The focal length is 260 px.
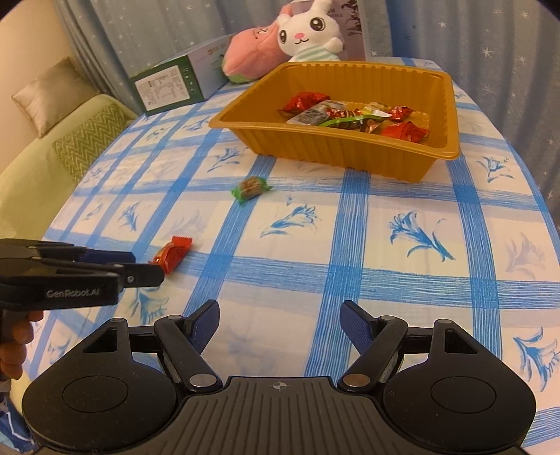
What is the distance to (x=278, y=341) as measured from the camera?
18.4 centimetres

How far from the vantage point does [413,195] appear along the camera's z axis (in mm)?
236

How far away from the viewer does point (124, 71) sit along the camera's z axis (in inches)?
40.21

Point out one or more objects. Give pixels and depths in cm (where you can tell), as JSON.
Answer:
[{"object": "yellow-brown plastic tray", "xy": [333, 159], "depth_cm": 27.4}, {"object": "white bunny plush", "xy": [308, 31], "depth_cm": 34.5}, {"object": "green-wrapped candy", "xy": [251, 187], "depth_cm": 27.4}, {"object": "green sofa", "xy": [52, 157]}, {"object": "pink plush", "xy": [252, 59], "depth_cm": 46.8}, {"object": "red-wrapped candy", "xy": [173, 253], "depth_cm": 24.5}]

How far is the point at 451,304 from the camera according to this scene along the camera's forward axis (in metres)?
0.16

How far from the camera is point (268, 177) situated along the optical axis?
301 mm

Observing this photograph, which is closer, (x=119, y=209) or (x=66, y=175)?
(x=119, y=209)

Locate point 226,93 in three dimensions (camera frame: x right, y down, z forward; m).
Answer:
(-0.120, -0.341, 0.525)

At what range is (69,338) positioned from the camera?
22.5 cm

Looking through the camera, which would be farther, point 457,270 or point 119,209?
point 119,209

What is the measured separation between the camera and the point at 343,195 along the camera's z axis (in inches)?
10.09

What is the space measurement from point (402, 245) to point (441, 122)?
0.15 meters

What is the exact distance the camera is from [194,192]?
1.046 ft

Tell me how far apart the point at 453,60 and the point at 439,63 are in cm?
4.5

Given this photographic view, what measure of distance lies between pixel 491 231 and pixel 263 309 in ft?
0.73

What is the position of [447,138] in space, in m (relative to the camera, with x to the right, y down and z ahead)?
(0.148, -0.091, 0.182)

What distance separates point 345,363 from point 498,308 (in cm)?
13.1

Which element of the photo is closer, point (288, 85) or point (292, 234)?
point (292, 234)
